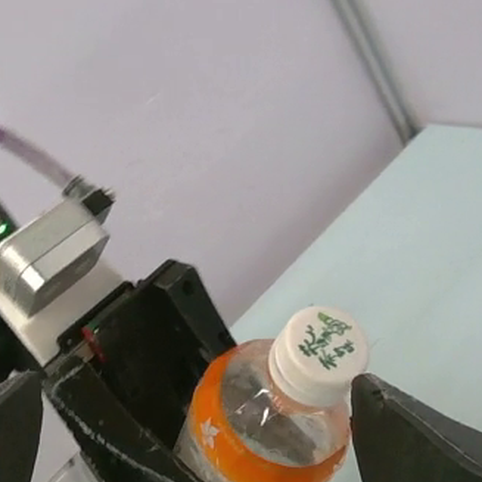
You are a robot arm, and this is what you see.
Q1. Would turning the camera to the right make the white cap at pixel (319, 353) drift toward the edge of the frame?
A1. No.

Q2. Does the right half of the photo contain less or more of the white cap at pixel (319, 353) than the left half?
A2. More.

